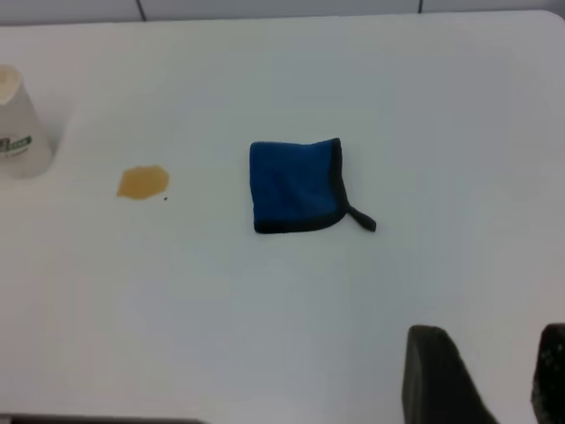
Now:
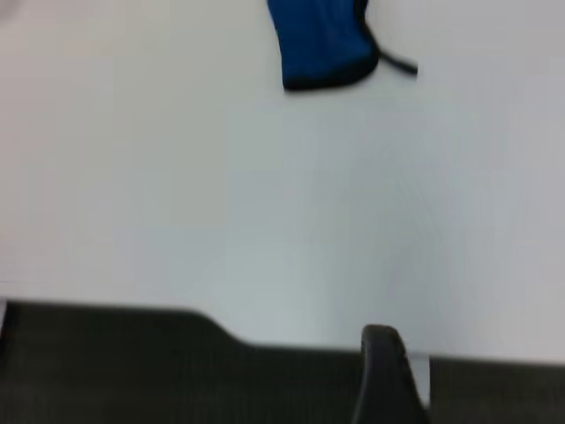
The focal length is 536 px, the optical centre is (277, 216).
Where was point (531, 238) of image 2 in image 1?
[520, 346]
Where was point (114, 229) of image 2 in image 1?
[126, 350]
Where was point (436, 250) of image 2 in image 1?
hidden
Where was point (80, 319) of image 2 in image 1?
out of view
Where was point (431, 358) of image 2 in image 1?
out of view
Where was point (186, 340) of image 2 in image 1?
out of view
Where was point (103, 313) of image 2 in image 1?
out of view
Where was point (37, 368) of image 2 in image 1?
out of view
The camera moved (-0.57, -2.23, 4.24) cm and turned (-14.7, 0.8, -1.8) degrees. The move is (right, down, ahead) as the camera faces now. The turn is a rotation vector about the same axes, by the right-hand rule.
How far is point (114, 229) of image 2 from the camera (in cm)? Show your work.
In image 1: (126, 350)
Lens distortion: small
Corrected for the turn = (126, 350) rotated by (14.7, -0.8, 1.8) degrees = (120, 205)
Shift in y = 205 − 229 = -24 px
Pixels from centre = 205 − 216 = -11 px
Depth = (focal length × move down − pixels from centre × move ahead) ÷ shift = (536 × (-2.23) − (-11) × 4.24) ÷ (-24) = (-1195.28 − (-46.64)) ÷ (-24) = -1148.64 ÷ (-24) = 47.9 cm
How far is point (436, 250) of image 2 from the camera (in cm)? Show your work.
In image 1: hidden, so can't triangulate
Depth ≈ 45.7 cm
